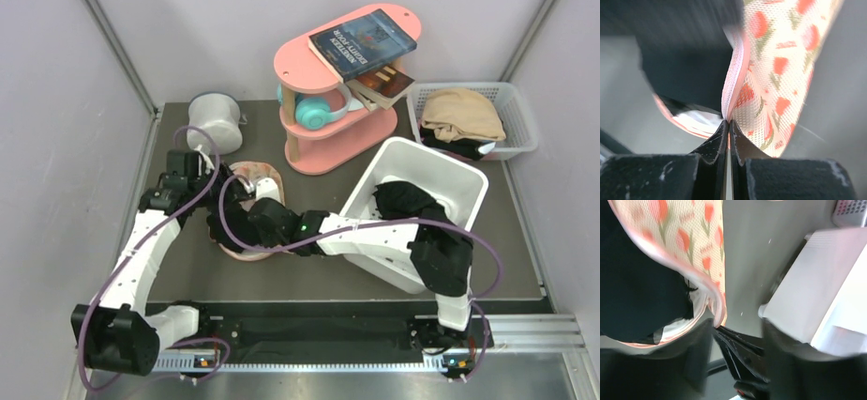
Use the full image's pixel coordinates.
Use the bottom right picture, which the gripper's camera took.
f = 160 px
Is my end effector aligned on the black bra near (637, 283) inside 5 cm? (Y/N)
N
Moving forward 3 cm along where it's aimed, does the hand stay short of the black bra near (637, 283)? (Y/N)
Y
